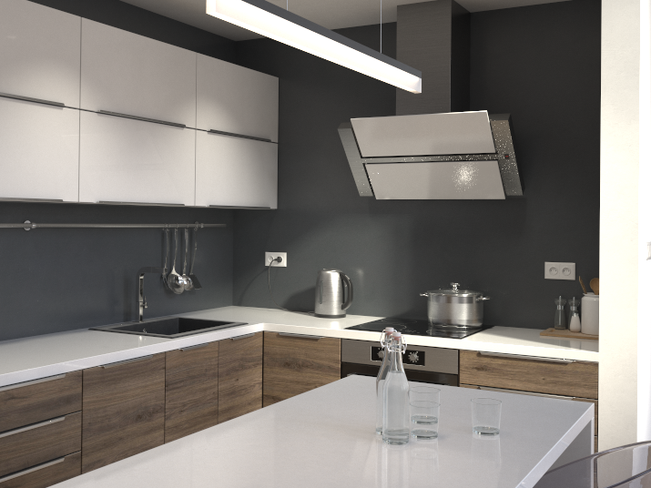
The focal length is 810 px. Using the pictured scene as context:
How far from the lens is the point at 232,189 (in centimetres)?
443

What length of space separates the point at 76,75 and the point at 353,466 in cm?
227

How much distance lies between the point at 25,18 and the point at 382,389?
2125mm

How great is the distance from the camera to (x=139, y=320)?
4.08m

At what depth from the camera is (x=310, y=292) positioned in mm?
4764

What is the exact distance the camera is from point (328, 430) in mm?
2096

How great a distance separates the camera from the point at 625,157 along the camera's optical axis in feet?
11.1

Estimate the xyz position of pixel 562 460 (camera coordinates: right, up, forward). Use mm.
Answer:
(709, -648, 2493)

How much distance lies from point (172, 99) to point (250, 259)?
133 cm

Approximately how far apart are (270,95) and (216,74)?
56 cm

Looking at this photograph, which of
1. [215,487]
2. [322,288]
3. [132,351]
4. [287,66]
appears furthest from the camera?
[287,66]

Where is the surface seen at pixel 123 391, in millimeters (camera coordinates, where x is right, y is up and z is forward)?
(-821, -597, 3268)

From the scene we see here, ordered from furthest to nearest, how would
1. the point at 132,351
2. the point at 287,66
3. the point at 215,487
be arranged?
the point at 287,66, the point at 132,351, the point at 215,487

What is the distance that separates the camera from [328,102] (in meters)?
4.68

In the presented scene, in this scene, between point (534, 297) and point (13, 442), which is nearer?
point (13, 442)

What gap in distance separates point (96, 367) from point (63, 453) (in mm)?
339

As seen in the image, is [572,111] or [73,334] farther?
[572,111]

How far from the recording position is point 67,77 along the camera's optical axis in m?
3.31

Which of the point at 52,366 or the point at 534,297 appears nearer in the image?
the point at 52,366

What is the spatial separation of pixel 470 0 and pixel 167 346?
7.39ft

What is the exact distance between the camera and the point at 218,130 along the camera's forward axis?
4.27 m

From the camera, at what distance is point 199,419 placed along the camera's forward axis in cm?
374

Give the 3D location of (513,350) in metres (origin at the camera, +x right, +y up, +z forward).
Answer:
(0.83, -0.47, 3.61)
